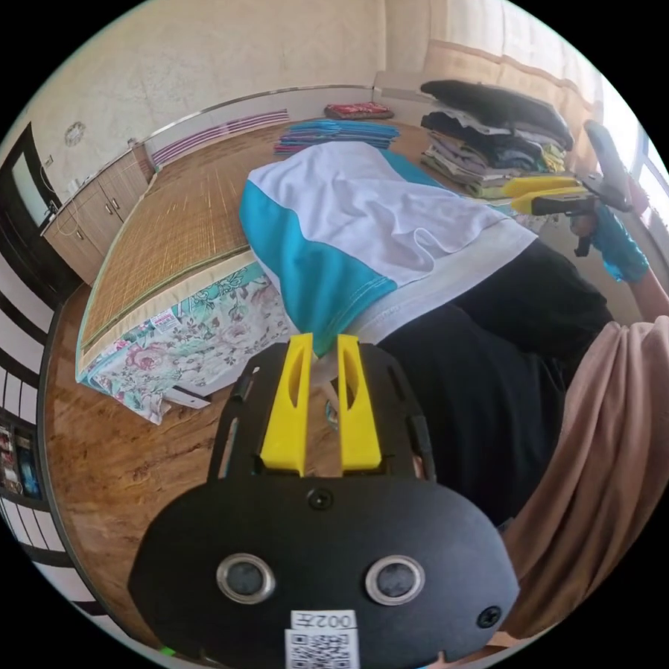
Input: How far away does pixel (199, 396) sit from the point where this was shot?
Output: I'd say 653 mm.
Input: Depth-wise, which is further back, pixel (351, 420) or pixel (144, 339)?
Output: Pixel (144, 339) is more distant.
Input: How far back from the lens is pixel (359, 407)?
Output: The camera is 77 mm from pixel (359, 407).
